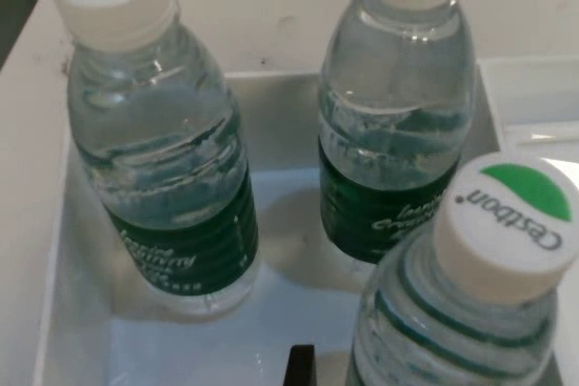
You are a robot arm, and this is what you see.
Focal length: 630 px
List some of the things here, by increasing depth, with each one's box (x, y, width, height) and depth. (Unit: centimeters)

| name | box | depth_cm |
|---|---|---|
| clear plastic water bottle | [57, 0, 201, 314] | 20.1 |
| clear plastic water bottle | [319, 0, 157, 271] | 21.1 |

